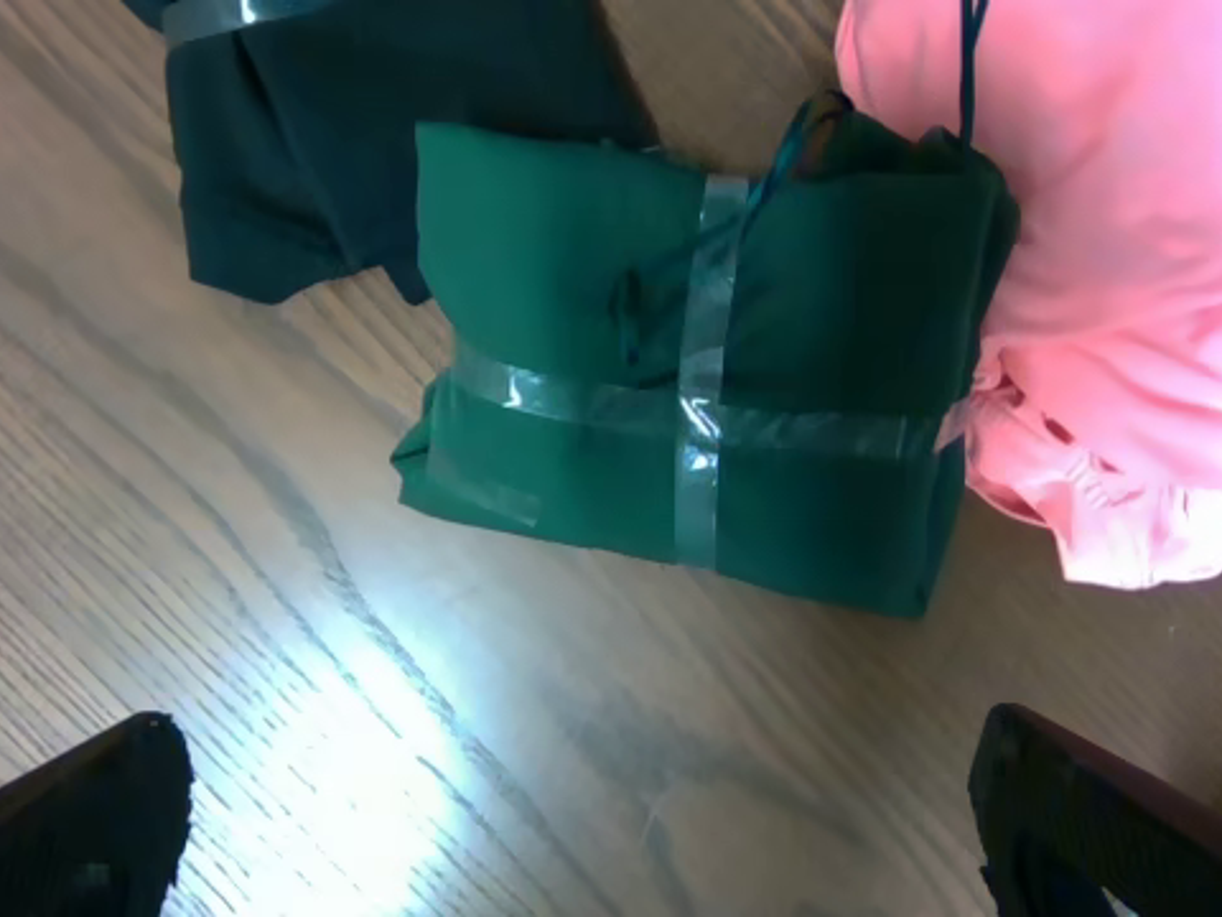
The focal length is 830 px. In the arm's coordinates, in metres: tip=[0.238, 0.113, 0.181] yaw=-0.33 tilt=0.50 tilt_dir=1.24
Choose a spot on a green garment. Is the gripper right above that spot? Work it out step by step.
Green garment: at (877, 243)
Going straight down, the gripper lands at: (557, 579)
Error right in the image ~ 0.085 m
Error up in the image ~ 0.098 m
Image right, in the arm's axes = (cos(yaw), sin(yaw)) = (cos(-0.33), sin(-0.33)) = (0.946, -0.324)
Image up, in the arm's axes = (-sin(yaw), cos(yaw)) = (0.324, 0.946)
Move = error right * image right + error up * image up = 0.085 * (0.946, -0.324) + 0.098 * (0.324, 0.946) = (0.112, 0.065) m
Goal = tip + move = (0.238, 0.113) + (0.112, 0.065) = (0.350, 0.178) m
Length of the move = sqrt(0.112**2 + 0.065**2) = 0.129 m
Lined up (within 0.02 m)? 0.129 >= 0.02, so no
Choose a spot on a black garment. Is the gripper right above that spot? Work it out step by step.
Black garment: at (306, 90)
Going straight down, the gripper lands at: (557, 579)
Error right in the image ~ -0.076 m
Error up in the image ~ 0.149 m
Image right, in the arm's axes = (cos(yaw), sin(yaw)) = (cos(-0.33), sin(-0.33)) = (0.946, -0.324)
Image up, in the arm's axes = (-sin(yaw), cos(yaw)) = (0.324, 0.946)
Move = error right * image right + error up * image up = -0.076 * (0.946, -0.324) + 0.149 * (0.324, 0.946) = (-0.024, 0.166) m
Goal = tip + move = (0.238, 0.113) + (-0.024, 0.166) = (0.214, 0.279) m
Length of the move = sqrt((-0.024)**2 + 0.166**2) = 0.168 m
Lined up (within 0.02 m)? 0.168 >= 0.02, so no
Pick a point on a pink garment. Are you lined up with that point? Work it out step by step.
Pink garment: at (1164, 403)
Going straight down, the gripper lands at: (557, 579)
Error right in the image ~ 0.175 m
Error up in the image ~ 0.058 m
Image right, in the arm's axes = (cos(yaw), sin(yaw)) = (cos(-0.33), sin(-0.33)) = (0.946, -0.324)
Image up, in the arm's axes = (-sin(yaw), cos(yaw)) = (0.324, 0.946)
Move = error right * image right + error up * image up = 0.175 * (0.946, -0.324) + 0.058 * (0.324, 0.946) = (0.184, -0.002) m
Goal = tip + move = (0.238, 0.113) + (0.184, -0.002) = (0.422, 0.111) m
Length of the move = sqrt(0.184**2 + (-0.002)**2) = 0.184 m
Lined up (within 0.02 m)? 0.184 >= 0.02, so no
